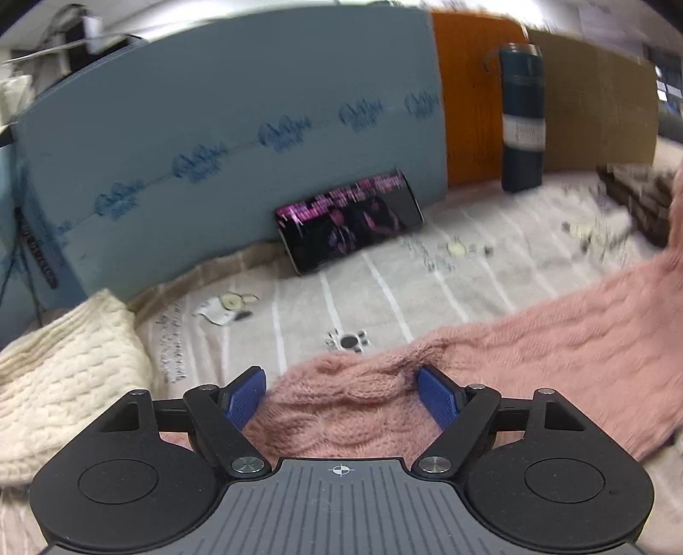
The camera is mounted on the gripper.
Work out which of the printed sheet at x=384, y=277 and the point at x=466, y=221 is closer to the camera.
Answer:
the printed sheet at x=384, y=277
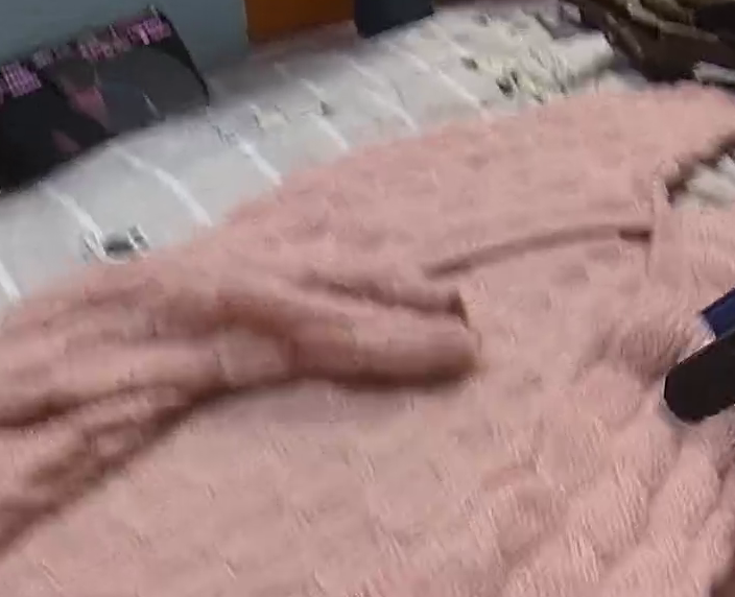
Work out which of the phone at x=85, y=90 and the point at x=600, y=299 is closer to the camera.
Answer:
the point at x=600, y=299
